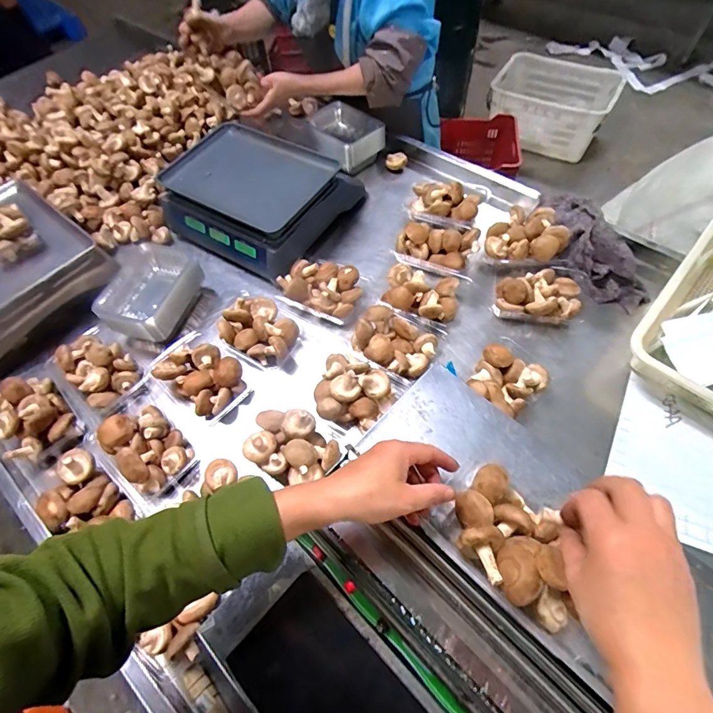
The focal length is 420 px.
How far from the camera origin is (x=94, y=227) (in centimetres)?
98.9

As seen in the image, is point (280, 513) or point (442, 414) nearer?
point (280, 513)

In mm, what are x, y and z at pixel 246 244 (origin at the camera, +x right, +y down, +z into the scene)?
(-223, -228, 847)

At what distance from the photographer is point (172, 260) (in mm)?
849

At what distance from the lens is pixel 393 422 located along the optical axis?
0.54 m

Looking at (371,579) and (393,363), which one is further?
(393,363)

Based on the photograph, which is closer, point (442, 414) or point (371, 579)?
point (371, 579)

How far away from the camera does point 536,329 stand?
2.581 ft

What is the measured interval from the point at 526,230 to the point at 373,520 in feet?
2.21

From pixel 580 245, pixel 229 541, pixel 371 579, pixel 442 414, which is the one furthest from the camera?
pixel 580 245

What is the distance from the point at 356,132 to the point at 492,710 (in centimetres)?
112.8

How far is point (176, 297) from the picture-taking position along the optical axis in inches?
31.08

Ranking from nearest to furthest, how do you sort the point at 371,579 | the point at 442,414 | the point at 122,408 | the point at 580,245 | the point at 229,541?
the point at 229,541 → the point at 371,579 → the point at 442,414 → the point at 122,408 → the point at 580,245

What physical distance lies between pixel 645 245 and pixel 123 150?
117.6 cm

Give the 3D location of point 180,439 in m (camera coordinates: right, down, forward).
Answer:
(-0.290, 0.137, 0.686)

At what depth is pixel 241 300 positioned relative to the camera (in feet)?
2.58

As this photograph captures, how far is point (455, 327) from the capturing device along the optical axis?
785mm

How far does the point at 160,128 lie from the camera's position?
106.3 cm

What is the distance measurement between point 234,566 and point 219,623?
193 millimetres

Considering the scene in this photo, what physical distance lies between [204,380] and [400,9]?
791mm

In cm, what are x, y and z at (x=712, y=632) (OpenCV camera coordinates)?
(34.8, 27.0, 40.7)

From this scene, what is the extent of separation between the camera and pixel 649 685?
0.25 m

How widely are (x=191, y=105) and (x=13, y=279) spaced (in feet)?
2.24
